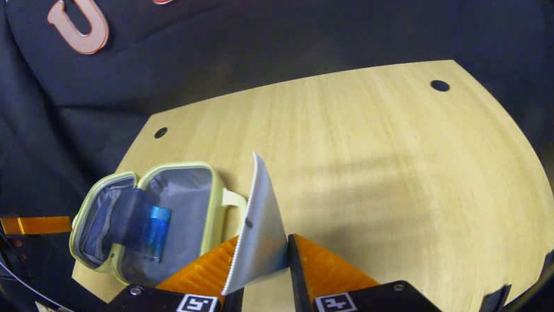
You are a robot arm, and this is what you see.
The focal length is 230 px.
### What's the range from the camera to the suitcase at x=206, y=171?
41.3 cm

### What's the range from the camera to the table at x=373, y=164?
38.2 cm

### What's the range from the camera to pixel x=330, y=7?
40.0 cm

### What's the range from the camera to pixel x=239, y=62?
56.1 cm

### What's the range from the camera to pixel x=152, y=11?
38.4 cm

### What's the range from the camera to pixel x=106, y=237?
36.4 cm

